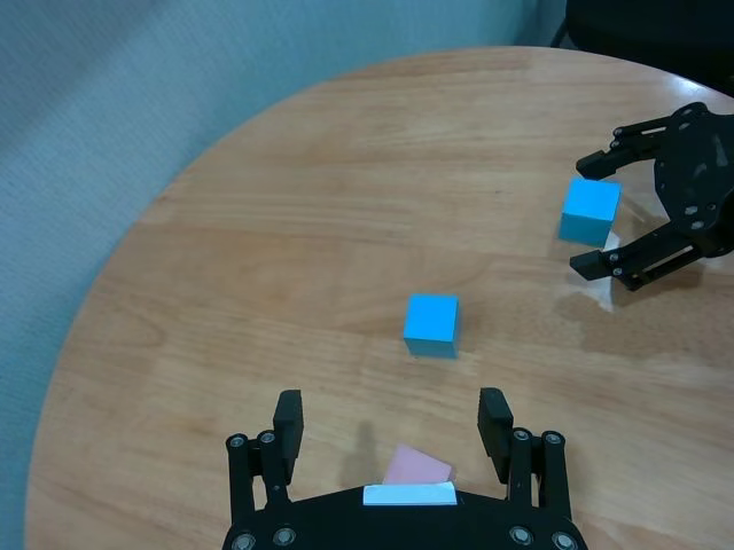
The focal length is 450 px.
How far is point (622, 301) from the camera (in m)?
0.278
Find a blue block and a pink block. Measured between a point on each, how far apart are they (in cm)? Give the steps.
Blue block: at (590, 206), depth ~ 28.2 cm
Pink block: at (411, 466), depth ~ 23.6 cm
Offset in the image plane ~ 18.7 cm
Depth offset = 28.2 - 23.6 = 4.6 cm
Total distance = sqrt(offset in the image plane**2 + depth offset**2) = sqrt(18.7**2 + 4.6**2) = 19.3 cm
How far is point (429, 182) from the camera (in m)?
0.368
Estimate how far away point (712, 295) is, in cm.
26.5
